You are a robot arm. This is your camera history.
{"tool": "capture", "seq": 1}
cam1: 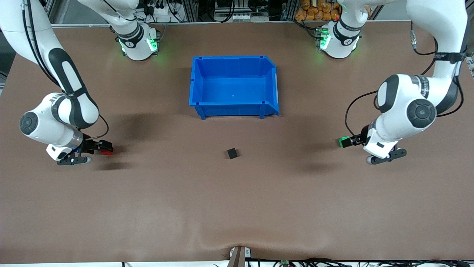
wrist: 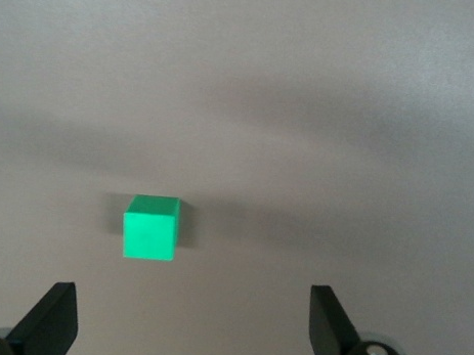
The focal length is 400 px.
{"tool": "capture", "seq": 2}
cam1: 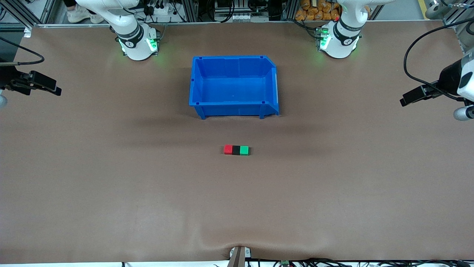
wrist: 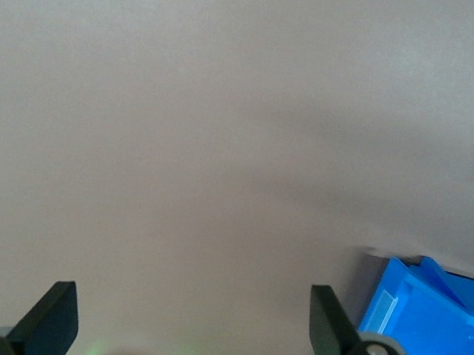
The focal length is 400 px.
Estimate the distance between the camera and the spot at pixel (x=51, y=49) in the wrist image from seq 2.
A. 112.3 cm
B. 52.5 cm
B
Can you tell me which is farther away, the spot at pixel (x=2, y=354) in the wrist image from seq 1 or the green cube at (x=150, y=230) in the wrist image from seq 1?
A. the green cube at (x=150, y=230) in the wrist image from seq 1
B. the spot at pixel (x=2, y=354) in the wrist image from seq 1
A
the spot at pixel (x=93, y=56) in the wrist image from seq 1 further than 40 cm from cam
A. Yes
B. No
B
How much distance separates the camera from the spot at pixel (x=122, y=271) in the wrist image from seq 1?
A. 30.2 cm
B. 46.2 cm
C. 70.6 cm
A
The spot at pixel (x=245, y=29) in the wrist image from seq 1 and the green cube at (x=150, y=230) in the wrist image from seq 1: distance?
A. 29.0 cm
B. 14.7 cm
B
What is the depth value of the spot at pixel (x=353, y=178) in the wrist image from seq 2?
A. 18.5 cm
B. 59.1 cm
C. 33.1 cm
B
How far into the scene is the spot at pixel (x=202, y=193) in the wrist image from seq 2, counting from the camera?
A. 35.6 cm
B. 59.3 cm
B
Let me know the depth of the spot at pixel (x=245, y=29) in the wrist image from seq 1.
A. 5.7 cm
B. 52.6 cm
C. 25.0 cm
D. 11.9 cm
C
